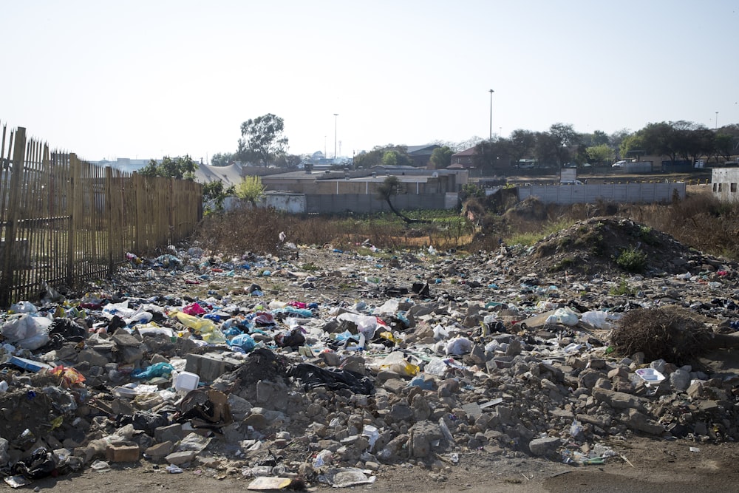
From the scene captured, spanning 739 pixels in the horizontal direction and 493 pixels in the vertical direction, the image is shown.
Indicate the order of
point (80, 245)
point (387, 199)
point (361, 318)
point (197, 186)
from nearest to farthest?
1. point (361, 318)
2. point (80, 245)
3. point (197, 186)
4. point (387, 199)

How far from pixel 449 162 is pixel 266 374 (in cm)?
7544

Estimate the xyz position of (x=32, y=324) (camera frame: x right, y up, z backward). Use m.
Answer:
(-3.02, -0.70, -5.55)

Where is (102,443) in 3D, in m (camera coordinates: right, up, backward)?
(-1.75, -1.29, -4.06)

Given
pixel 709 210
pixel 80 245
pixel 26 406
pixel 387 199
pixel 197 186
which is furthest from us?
pixel 387 199

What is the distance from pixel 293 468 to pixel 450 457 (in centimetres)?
106

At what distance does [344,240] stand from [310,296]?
457 inches

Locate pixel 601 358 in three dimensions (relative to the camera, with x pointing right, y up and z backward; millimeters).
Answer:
(2239, -1085, -5988)

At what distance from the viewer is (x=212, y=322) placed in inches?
270

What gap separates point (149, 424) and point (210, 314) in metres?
3.14

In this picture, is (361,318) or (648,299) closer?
(361,318)

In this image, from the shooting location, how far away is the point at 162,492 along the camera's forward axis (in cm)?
360

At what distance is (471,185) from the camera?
41.8 meters

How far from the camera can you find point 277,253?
15.3 meters

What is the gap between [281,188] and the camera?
49781mm

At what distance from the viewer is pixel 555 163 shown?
63.3 meters

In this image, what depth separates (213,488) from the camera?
3.68 meters

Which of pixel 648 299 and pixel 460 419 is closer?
pixel 460 419

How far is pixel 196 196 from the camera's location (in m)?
20.5

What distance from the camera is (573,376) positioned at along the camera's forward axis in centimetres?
560

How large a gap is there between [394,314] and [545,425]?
351 cm

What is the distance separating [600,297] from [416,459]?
270 inches

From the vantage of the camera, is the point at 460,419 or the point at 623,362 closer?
the point at 460,419
